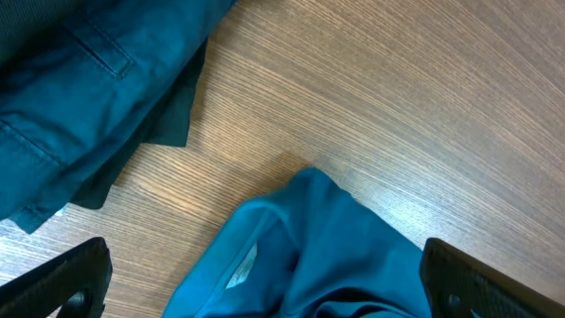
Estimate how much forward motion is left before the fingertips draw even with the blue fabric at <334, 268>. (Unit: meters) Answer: 0.097
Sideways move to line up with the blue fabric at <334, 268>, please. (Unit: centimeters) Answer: 4.9 right
